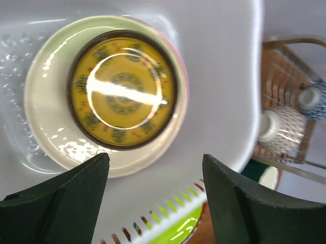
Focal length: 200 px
the cream plate seen at (46,127) side relative to gripper (left/right): Left
forward TCP travel left to the cream plate seen at (46,127): 64 mm
